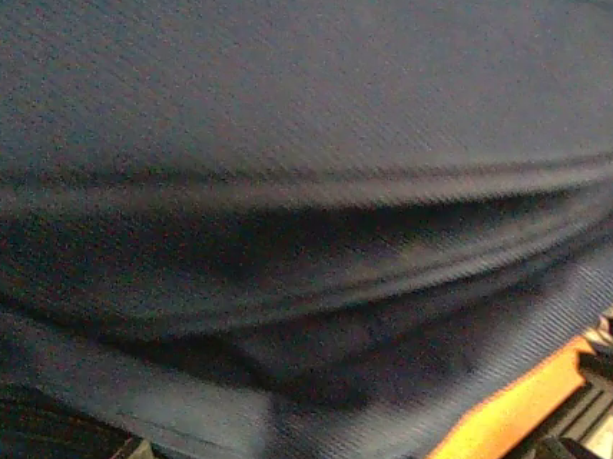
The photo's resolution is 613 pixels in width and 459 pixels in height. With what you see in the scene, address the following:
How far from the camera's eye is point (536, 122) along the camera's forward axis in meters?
0.109

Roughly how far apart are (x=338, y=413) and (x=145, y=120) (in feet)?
0.207

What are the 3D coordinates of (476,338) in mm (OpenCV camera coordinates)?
(37, 24, 119)

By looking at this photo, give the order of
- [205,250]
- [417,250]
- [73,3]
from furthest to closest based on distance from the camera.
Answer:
[417,250]
[205,250]
[73,3]

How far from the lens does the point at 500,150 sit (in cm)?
10.4

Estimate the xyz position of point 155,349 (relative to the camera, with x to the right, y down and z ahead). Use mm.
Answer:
(-24, 19, 90)

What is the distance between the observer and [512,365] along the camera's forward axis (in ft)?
0.398

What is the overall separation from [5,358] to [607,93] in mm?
126

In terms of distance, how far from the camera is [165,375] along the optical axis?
0.289ft

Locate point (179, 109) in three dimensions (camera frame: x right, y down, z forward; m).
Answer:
(-0.016, -0.015, 0.072)

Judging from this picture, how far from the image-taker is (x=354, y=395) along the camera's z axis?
0.346 feet

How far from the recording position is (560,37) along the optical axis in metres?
0.113

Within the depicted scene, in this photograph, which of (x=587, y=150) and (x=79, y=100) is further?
(x=587, y=150)

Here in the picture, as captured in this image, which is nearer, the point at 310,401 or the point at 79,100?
the point at 79,100

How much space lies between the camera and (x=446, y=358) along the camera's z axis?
115 millimetres

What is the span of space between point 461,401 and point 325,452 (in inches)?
1.29

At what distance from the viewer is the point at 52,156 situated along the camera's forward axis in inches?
2.62

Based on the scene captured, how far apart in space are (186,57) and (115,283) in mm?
32

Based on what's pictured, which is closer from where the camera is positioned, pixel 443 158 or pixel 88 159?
pixel 88 159

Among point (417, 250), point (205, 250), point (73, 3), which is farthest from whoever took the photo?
point (417, 250)

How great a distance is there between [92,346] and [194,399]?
1.8cm

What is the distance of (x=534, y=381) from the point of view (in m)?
0.371
